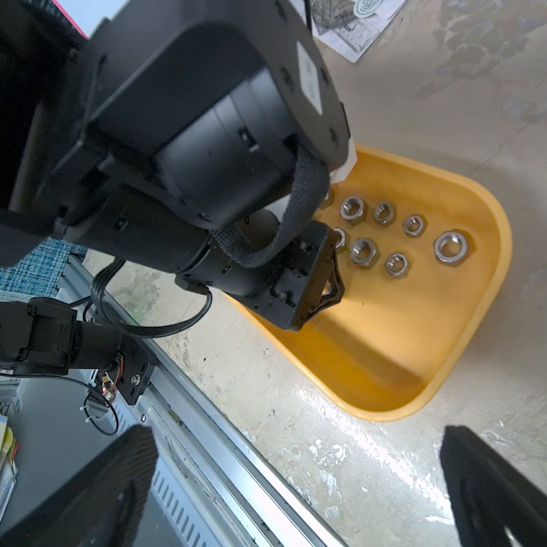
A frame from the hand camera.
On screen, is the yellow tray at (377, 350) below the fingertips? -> No.
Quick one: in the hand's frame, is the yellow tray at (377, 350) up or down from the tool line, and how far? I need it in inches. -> It's 3.6 inches down.
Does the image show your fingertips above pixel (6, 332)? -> No.
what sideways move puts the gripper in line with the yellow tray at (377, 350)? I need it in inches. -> It's 2.7 inches to the right.
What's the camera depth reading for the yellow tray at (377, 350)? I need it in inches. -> 10.6 inches, roughly.
